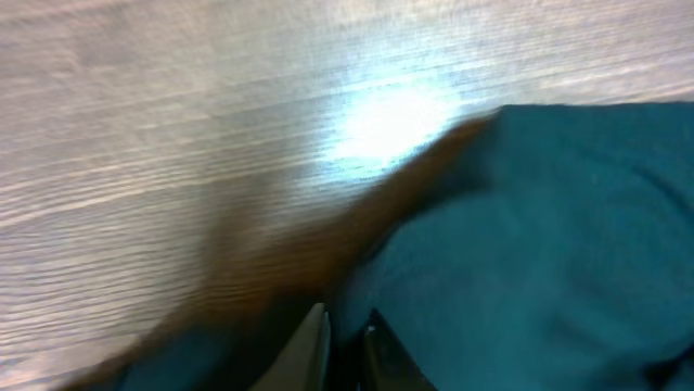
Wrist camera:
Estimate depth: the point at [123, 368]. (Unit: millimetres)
232 millimetres
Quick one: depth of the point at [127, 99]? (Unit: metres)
0.224 metres
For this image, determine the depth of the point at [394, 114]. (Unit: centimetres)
23.6 centimetres
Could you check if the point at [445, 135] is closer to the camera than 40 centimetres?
yes
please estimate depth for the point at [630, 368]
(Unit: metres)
0.242 metres
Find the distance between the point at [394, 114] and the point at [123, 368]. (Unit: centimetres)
24.7 centimetres
